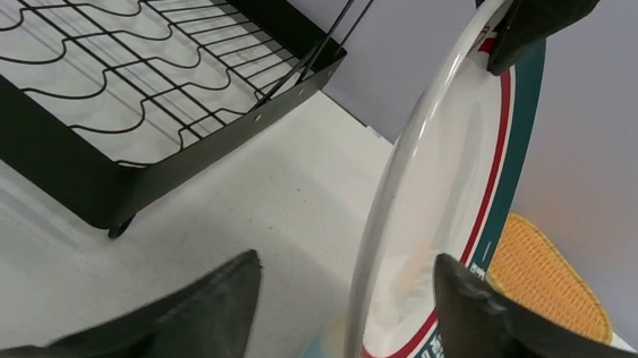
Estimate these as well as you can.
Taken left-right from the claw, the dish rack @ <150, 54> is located 18.5 cm to the left.
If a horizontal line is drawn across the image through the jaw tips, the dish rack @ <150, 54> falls above it.
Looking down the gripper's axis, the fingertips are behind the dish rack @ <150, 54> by 27.4 cm.
